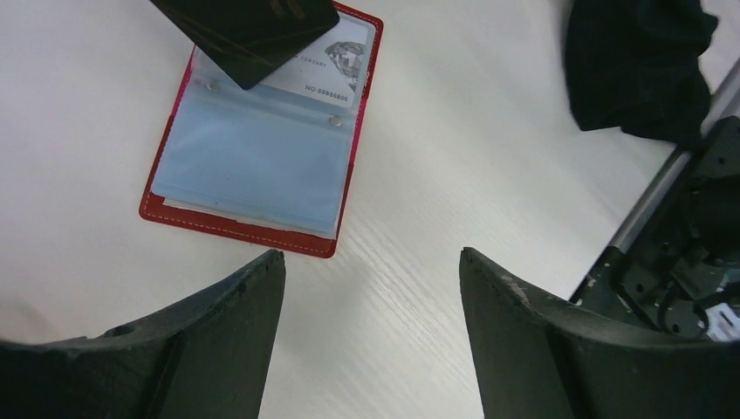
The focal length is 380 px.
Should someone behind the camera, looking the same way, grab the black card located at (250, 32) with their left or right hand if they want to reach across their body?
a) right b) left

a

Measuring the gap starting at the black card located at (250, 32) and ending at the gripper, which direction would the ruler point, from the camera's view, left or right?
a) left b) right

b

